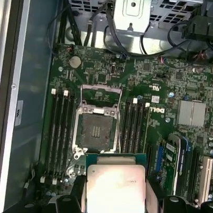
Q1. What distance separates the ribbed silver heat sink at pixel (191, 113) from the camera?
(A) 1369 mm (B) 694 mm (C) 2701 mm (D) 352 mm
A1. (D)

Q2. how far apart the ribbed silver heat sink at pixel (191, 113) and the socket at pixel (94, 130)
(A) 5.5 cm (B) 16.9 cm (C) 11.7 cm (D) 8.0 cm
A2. (B)

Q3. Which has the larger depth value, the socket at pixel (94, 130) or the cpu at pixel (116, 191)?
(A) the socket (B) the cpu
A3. (A)

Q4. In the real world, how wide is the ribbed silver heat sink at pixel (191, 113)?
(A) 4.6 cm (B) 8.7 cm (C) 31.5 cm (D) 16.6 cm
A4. (A)

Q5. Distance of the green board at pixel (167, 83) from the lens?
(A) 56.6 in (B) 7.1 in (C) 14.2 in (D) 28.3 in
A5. (C)

